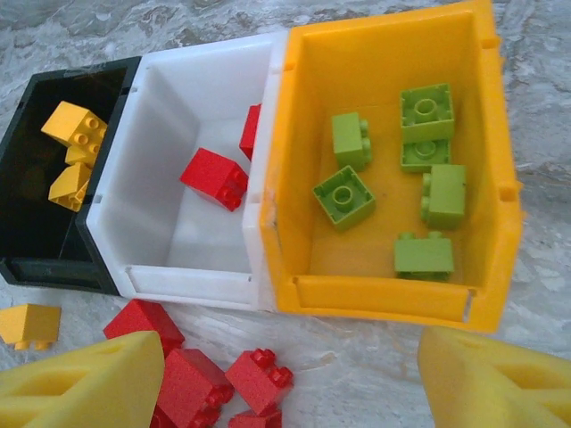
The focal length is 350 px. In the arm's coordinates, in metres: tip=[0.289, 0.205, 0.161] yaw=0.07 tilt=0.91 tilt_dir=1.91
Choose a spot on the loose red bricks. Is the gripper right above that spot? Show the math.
Loose red bricks: at (193, 384)
Going straight down, the gripper lands at: (364, 360)
Error right in the image ≈ -0.102 m
Error up in the image ≈ -0.012 m
Image right, in the arm's axes = (cos(yaw), sin(yaw)) = (cos(0.07), sin(0.07)) = (0.998, 0.070)
Image up, in the arm's axes = (-sin(yaw), cos(yaw)) = (-0.070, 0.998)
Move = error right · image right + error up · image up = -0.102 · (0.998, 0.070) + (-0.012) · (-0.070, 0.998) = (-0.101, -0.019) m
Goal = tip + move = (0.289, 0.205) + (-0.101, -0.019) = (0.188, 0.186) m
Distance to move = √((-0.101)² + (-0.019)²) = 0.103 m
Lined up (within 0.02 m)? 0.103 ≥ 0.02, so no
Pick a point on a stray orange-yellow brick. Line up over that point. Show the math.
Stray orange-yellow brick: at (29, 323)
Going straight down, the gripper lands at: (364, 360)
Error right in the image ≈ -0.254 m
Error up in the image ≈ 0.032 m
Image right, in the arm's axes = (cos(yaw), sin(yaw)) = (cos(0.07), sin(0.07)) = (0.998, 0.070)
Image up, in the arm's axes = (-sin(yaw), cos(yaw)) = (-0.070, 0.998)
Move = error right · image right + error up · image up = -0.254 · (0.998, 0.070) + 0.032 · (-0.070, 0.998) = (-0.256, 0.014) m
Goal = tip + move = (0.289, 0.205) + (-0.256, 0.014) = (0.033, 0.219) m
Distance to move = √((-0.256)² + 0.014²) = 0.256 m
Lined up before moving (within 0.02 m)? 0.256 ≥ 0.02, so no
